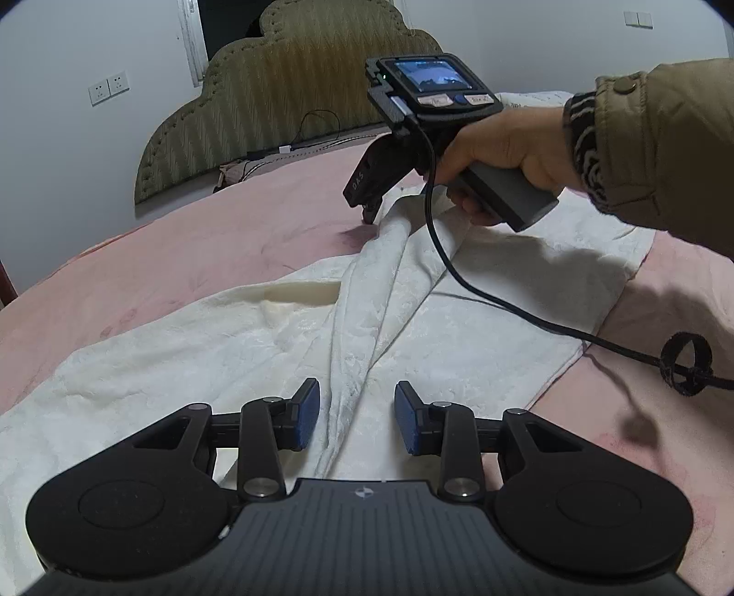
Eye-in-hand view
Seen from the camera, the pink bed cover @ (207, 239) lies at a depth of 421 mm.
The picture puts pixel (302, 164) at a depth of 664 mm.
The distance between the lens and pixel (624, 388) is 149 mm.
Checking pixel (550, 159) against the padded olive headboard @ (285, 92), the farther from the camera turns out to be the padded olive headboard @ (285, 92).
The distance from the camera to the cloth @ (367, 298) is 199 mm.
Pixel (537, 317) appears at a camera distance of 194 mm.
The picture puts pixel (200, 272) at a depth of 346 mm.
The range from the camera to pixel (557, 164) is 175 mm.
